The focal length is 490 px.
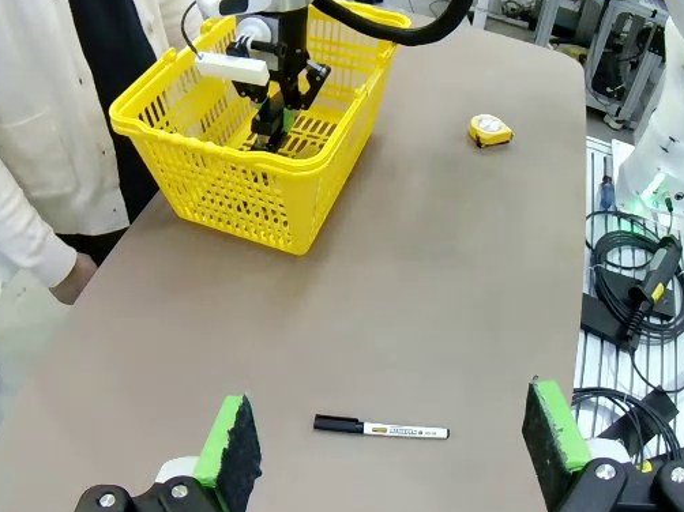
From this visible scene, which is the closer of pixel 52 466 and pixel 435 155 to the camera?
pixel 52 466

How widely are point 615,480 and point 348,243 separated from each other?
54.7cm

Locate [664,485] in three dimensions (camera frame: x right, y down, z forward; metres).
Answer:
(0.066, 0.049, 0.079)

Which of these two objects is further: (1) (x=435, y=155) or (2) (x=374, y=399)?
(1) (x=435, y=155)

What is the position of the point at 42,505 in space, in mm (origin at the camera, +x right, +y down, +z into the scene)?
(-322, 264, 408)

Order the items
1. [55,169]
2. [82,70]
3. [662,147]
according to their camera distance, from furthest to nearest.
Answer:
[662,147]
[55,169]
[82,70]

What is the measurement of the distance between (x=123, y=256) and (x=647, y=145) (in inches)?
36.90

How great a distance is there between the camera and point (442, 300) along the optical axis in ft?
1.899

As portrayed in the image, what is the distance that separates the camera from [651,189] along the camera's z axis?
84.2cm

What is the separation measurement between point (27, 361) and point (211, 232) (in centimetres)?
126.1

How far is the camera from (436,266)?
60.8 centimetres

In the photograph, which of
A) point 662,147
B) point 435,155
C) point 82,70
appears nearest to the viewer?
point 82,70

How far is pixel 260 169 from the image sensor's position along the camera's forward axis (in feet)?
1.463

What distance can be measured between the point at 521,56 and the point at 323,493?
919 mm

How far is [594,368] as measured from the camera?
677 mm

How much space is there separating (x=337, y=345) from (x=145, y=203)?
1.365 feet

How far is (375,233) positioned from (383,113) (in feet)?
0.844

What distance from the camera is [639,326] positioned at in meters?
0.685

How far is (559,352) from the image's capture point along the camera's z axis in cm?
53.7

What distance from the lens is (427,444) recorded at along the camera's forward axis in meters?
0.472

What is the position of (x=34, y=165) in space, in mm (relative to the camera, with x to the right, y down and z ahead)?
(-429, -123, 586)

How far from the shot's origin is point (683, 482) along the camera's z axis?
7.8 centimetres
